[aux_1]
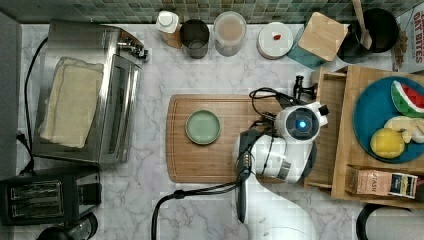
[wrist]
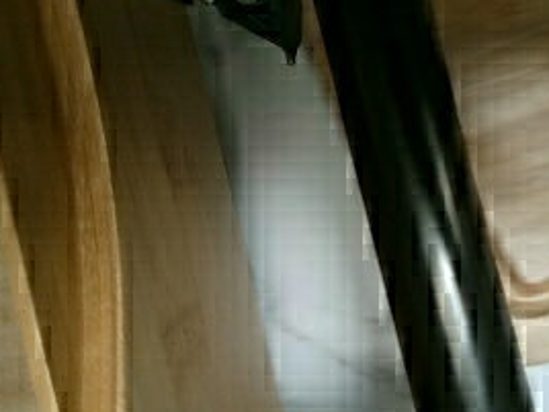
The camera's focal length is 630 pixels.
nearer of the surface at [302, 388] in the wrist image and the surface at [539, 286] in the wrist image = the surface at [539, 286] in the wrist image
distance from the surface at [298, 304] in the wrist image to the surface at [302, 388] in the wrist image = 2.8 centimetres
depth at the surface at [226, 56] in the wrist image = 21.2 centimetres
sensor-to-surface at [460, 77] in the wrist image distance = 18.2 centimetres
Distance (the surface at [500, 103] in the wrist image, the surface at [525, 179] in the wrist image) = 2.3 centimetres
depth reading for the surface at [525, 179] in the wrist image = 18.0 centimetres
